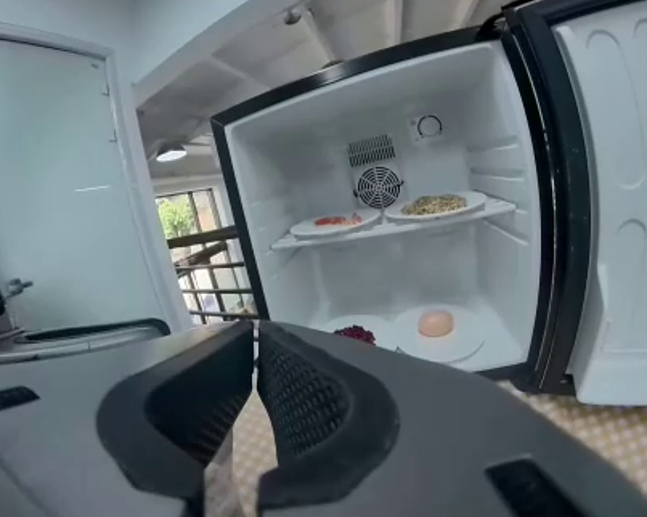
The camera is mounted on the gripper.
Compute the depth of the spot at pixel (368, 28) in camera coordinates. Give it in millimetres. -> 2606
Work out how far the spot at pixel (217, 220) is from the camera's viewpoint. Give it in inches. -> 136.5
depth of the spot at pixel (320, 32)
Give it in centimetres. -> 250.3
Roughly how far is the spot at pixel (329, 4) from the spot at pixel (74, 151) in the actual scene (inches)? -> 125.2
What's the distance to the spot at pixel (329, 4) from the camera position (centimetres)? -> 199.6
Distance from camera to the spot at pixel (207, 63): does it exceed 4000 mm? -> nope
